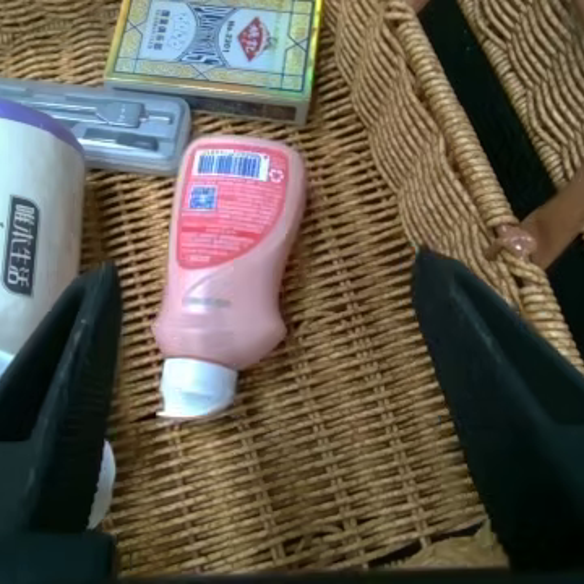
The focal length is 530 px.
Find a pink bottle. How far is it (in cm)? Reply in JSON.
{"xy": [239, 201], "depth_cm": 20.8}
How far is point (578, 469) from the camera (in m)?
0.067
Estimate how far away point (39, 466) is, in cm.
7.2
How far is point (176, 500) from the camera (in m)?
0.206
